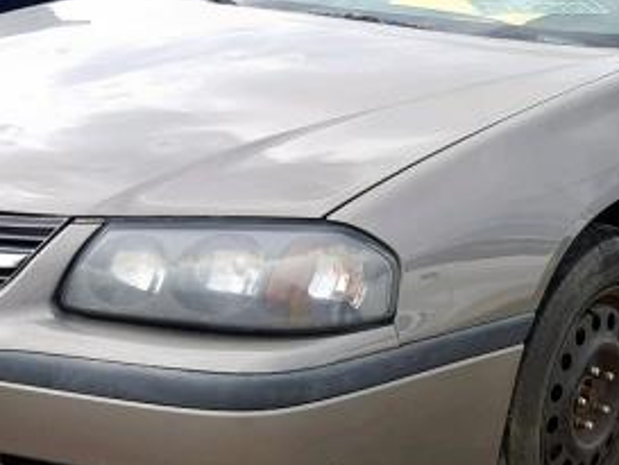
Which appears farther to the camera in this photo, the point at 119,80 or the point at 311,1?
the point at 311,1

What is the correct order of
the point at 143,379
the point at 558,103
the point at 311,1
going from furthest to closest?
1. the point at 311,1
2. the point at 558,103
3. the point at 143,379

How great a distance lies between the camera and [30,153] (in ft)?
7.98

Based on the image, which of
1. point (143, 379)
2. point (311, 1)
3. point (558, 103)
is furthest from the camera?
point (311, 1)

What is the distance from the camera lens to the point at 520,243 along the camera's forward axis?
2402 mm

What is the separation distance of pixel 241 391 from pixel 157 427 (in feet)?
0.47

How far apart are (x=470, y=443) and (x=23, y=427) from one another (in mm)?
751

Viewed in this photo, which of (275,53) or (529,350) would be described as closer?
(529,350)

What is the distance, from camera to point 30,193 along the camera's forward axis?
7.63ft

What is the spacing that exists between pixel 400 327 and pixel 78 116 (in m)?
0.75

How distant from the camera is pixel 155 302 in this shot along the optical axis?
2.21 metres

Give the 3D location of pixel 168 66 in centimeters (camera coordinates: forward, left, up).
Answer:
(285, 29, 34)

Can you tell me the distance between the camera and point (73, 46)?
305cm

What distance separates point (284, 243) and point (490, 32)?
1.07 metres

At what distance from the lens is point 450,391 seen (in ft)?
7.59

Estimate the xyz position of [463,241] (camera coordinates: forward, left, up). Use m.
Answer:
(2.31, -0.26, -0.02)

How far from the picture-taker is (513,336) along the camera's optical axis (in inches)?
94.4

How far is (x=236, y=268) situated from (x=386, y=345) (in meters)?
0.27

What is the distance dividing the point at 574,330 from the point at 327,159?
620 mm

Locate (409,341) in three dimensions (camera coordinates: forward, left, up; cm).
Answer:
(224, -16, -18)

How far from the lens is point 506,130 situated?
2.48 m

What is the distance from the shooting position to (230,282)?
2195 mm
